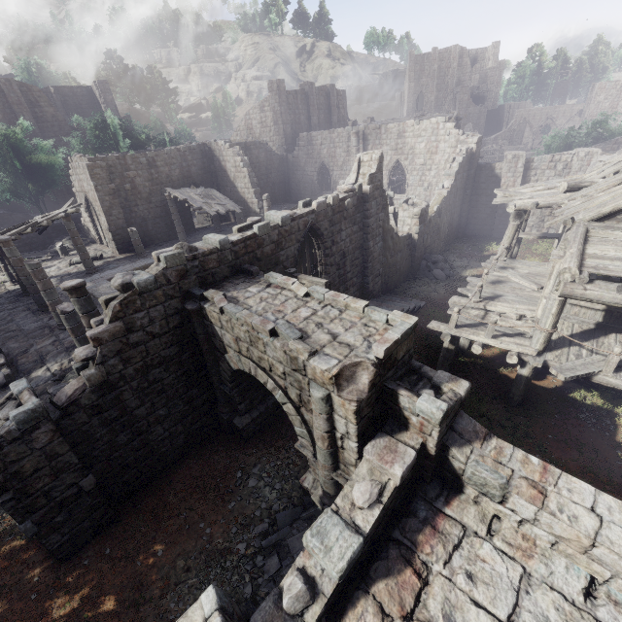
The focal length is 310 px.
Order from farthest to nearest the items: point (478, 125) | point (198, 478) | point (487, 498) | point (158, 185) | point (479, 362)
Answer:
point (478, 125) → point (158, 185) → point (479, 362) → point (198, 478) → point (487, 498)

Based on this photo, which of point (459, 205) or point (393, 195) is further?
point (459, 205)

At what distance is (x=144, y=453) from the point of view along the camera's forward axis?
8.63 metres

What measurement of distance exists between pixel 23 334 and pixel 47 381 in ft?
16.8

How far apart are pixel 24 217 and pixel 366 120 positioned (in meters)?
45.9

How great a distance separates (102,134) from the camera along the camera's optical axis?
32.9 m

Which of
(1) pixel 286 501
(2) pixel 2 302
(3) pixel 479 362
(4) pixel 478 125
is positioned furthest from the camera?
(4) pixel 478 125

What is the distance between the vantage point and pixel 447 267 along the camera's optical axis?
20.9 meters

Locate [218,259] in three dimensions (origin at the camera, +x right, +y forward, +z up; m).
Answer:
(-2.64, 8.84, 1.48)

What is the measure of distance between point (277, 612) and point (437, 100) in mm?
93837

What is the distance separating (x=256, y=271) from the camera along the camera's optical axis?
927 centimetres

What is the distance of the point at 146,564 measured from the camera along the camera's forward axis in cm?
723

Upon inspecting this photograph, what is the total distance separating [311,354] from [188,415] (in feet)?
19.1

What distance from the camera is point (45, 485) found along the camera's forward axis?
6613 mm

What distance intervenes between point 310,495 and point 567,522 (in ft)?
17.5

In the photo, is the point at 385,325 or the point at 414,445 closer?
the point at 414,445

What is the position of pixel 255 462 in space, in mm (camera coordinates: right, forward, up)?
(-1682, 9359, -4548)

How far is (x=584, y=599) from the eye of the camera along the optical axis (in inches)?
181

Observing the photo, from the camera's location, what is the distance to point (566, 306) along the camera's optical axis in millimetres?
10250

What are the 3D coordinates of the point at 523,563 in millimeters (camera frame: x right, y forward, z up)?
(3430, 5023, -4074)

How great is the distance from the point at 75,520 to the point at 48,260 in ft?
83.7

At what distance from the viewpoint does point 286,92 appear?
3319 centimetres

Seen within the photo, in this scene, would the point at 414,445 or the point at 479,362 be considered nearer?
the point at 414,445
